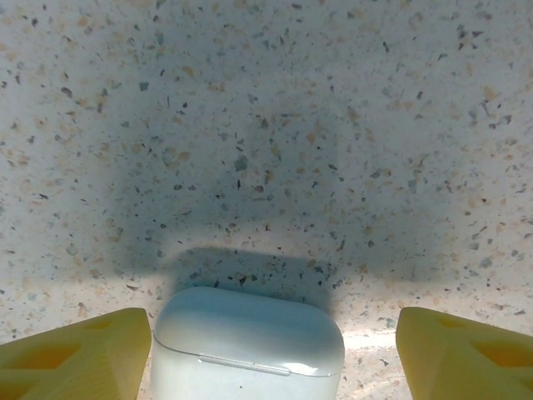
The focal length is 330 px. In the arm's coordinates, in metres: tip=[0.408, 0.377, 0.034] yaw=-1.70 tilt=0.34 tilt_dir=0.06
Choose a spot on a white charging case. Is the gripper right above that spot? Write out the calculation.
White charging case: at (248, 346)
Spot straight below the gripper: (272, 321)
Error right in the picture ≈ -0.006 m
Error up in the picture ≈ -0.007 m
Picture right, in the arm's axes = (cos(yaw), sin(yaw)) = (cos(-1.70), sin(-1.70)) = (-0.129, -0.992)
Picture up, in the arm's axes = (-sin(yaw), cos(yaw)) = (0.992, -0.129)
Move = error right × picture right + error up × picture up = -0.006 × (-0.129, -0.992) + (-0.007) × (0.992, -0.129) = (-0.006, 0.007) m
Target = tip + move = (0.408, 0.377) + (-0.006, 0.007) = (0.402, 0.384) m
Length of the move = √((-0.006)² + 0.007²) = 0.009 m
Lined up (within 0.02 m)? 0.009 < 0.02, so yes
